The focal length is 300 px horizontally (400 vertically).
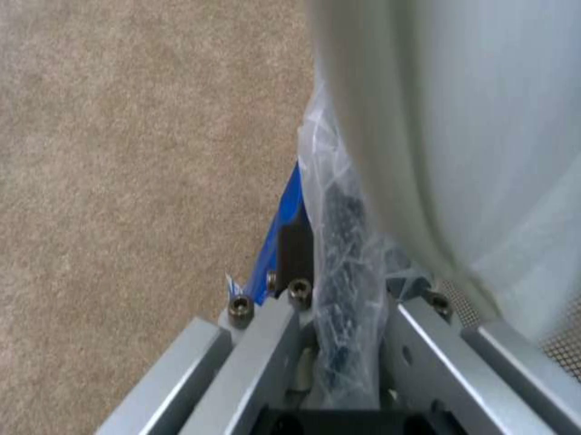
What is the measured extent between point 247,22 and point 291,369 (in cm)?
48.5

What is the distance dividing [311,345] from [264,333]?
23 millimetres

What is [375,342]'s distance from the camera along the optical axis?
8.9cm

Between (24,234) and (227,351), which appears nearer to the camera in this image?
(227,351)

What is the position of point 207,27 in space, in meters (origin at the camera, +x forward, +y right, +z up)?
(0.473, -0.133, 0.233)

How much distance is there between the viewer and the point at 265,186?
1.336 ft

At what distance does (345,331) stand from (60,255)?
40.6 centimetres

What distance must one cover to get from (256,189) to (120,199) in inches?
7.04

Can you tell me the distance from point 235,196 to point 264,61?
17.7cm

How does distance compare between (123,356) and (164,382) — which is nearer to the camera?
(164,382)

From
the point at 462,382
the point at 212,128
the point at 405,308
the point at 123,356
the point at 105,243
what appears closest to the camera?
the point at 462,382

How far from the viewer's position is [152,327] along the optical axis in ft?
1.142

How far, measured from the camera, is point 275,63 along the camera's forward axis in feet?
1.521

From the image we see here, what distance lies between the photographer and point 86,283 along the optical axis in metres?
0.355

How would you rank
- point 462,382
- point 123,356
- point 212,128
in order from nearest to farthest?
1. point 462,382
2. point 123,356
3. point 212,128

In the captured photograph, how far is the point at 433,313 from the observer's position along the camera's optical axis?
0.273ft

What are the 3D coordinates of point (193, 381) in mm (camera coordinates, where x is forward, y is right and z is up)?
(70, -23, -29)

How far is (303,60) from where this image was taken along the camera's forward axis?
46.8 centimetres

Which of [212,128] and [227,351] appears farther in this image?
[212,128]

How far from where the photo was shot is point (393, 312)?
0.291 feet

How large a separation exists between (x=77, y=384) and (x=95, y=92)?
300 mm

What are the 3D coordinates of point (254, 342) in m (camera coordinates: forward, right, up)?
(0.077, -0.009, -0.024)

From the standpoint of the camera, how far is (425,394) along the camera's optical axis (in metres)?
0.077
